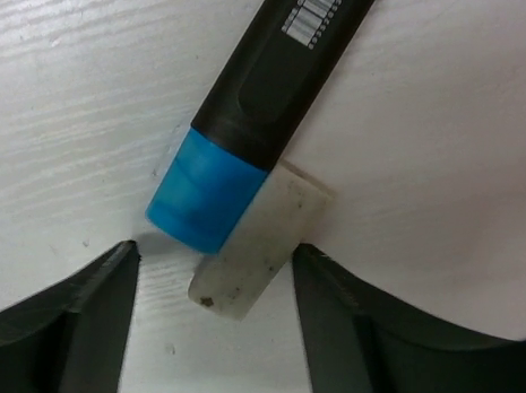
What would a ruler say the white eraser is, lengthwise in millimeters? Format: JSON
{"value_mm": 55}
